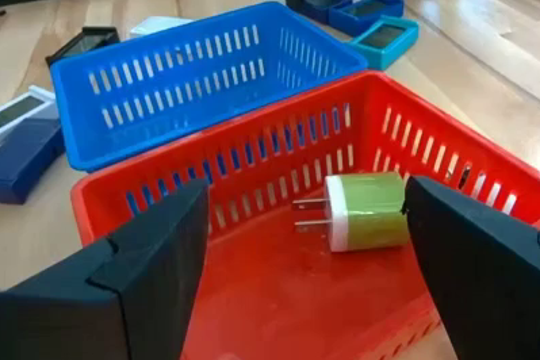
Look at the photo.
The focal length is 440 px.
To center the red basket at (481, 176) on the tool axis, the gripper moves 74 mm right and 26 mm down.
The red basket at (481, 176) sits 104 mm from the gripper's fingertips.
